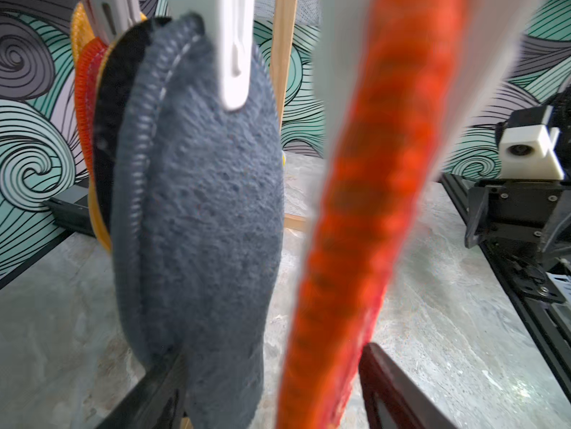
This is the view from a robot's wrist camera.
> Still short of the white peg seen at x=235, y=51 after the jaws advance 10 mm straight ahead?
Yep.
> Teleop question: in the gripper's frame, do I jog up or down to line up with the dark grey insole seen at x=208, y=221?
For pointing at the dark grey insole seen at x=208, y=221, the required vertical shift in the gripper's own frame is up.
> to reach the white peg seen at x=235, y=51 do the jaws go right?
Nope.
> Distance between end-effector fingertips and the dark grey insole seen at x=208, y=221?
About 5.5 cm from the dark grey insole seen at x=208, y=221.
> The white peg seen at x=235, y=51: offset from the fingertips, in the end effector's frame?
The hand-frame displacement from the fingertips to the white peg seen at x=235, y=51 is 1.1 cm to the left, 9.6 cm up and 2.2 cm forward.
